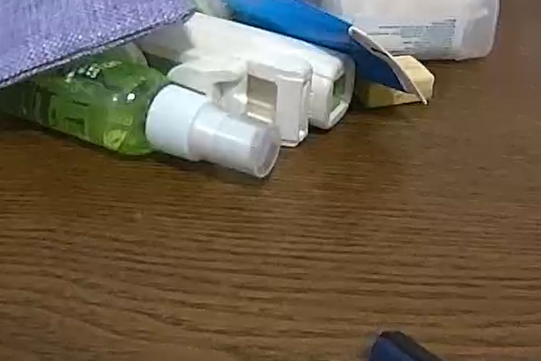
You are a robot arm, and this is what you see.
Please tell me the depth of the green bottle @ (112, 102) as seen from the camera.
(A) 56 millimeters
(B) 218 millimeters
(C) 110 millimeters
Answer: B
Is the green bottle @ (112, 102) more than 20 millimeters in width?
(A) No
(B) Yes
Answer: B
